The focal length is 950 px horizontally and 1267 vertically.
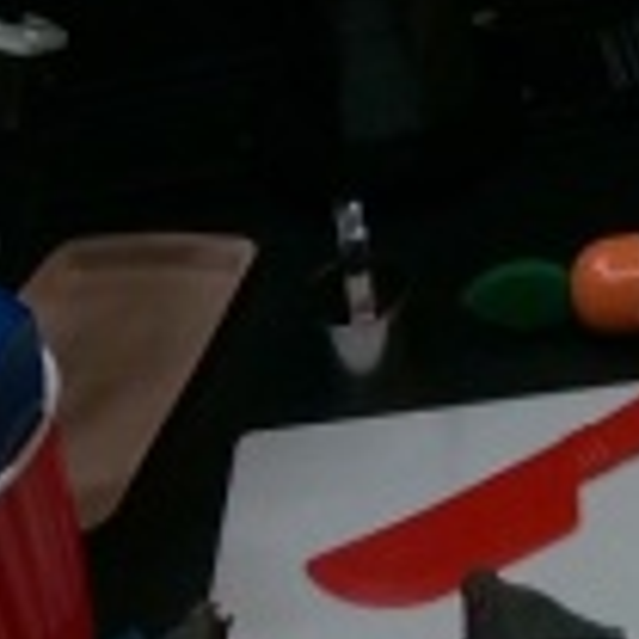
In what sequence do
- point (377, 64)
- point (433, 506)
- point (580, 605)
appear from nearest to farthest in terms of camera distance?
point (580, 605), point (433, 506), point (377, 64)

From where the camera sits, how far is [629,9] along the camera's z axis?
0.82 meters

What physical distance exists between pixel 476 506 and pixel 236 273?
0.778ft

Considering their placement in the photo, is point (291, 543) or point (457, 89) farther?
point (457, 89)

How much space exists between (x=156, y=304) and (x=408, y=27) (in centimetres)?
20.8

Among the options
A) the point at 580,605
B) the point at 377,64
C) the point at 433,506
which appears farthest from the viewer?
the point at 377,64

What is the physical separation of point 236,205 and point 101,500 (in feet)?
0.81

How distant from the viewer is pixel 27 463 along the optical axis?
0.31 meters

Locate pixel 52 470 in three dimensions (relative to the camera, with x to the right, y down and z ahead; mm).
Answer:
(-92, 39, 324)

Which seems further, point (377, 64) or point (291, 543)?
point (377, 64)

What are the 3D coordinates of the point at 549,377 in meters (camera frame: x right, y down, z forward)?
(0.113, 0.022, 0.467)

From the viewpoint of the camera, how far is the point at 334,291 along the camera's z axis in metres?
0.49

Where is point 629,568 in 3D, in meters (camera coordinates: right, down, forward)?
(0.123, 0.074, 0.369)

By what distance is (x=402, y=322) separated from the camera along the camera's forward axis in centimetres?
49.2

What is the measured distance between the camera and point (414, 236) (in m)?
0.59

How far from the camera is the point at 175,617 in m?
0.40

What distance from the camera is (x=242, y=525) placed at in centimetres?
43.3

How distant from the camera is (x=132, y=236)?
0.66 m

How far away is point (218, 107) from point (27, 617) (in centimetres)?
50.8

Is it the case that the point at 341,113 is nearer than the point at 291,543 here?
No

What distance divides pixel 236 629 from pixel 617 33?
0.56 m

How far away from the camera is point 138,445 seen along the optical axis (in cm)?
49.2

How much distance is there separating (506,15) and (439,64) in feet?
0.74
